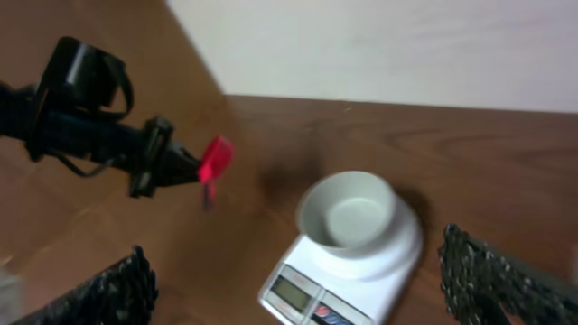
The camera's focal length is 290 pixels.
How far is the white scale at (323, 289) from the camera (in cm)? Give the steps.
Physical span: about 21.1 cm
Opposite edges: (265, 307), (420, 250)
Span in the image = sqrt((420 - 265)^2 + (307 - 250)^2) = 165 px
Distance from the camera = focal length * physical span / span in the image = 290 * 21.1 / 165 = 37.1 cm
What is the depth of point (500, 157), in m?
0.416
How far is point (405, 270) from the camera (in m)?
0.338
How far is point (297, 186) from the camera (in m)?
0.555
